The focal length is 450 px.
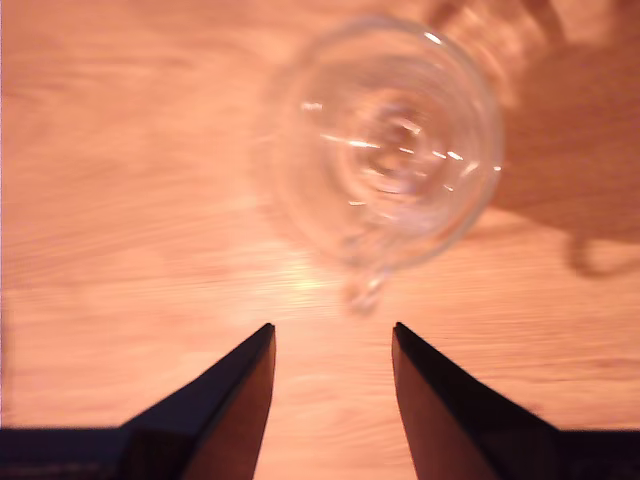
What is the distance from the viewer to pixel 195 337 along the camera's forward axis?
0.26m

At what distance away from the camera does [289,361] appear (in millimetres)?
254

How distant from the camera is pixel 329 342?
0.25 metres

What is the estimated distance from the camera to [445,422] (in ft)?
0.29

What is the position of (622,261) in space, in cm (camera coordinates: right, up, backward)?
(13.6, -1.0, -21.0)

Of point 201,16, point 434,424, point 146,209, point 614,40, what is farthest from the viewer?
point 146,209

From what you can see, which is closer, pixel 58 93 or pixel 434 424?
pixel 434 424

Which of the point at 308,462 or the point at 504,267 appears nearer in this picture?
the point at 504,267

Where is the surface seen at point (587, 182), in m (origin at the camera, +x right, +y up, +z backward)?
(0.118, 0.026, -0.206)

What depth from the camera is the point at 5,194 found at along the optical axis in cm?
26.6

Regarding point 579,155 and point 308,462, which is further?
point 308,462

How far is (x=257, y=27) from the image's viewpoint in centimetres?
22.1

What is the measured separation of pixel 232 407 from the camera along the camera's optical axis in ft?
0.30

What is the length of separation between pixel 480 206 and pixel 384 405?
0.388ft

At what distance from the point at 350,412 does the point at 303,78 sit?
7.05 inches

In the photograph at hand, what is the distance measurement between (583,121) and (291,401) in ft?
0.67

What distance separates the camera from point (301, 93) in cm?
22.3

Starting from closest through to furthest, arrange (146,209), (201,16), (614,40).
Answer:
(614,40) → (201,16) → (146,209)

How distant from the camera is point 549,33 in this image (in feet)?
0.65

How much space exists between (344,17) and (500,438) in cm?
19.7

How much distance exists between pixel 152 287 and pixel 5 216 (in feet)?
0.32

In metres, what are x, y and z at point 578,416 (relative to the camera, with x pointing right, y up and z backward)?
(0.126, -0.089, -0.229)

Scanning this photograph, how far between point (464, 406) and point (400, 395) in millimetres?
38
